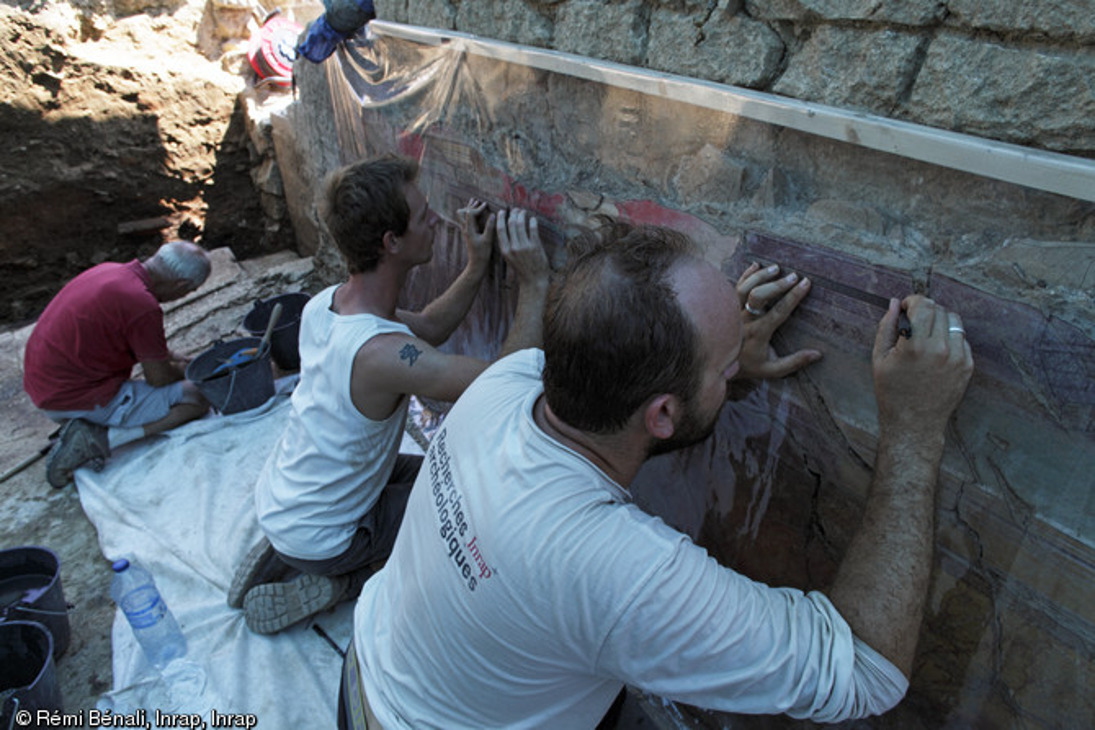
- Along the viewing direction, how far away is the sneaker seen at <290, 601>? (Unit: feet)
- 6.2 ft
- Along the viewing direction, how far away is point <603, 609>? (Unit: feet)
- 3.3 ft
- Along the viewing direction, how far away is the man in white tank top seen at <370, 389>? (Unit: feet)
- 5.4 ft
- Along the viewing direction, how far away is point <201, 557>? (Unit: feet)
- 7.1 ft
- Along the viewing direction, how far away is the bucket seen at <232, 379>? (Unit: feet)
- 8.8 ft
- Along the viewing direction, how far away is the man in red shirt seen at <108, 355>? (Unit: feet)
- 8.2 ft
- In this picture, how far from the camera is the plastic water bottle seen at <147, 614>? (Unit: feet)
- 6.0 ft
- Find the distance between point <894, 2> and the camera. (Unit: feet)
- 3.5 ft
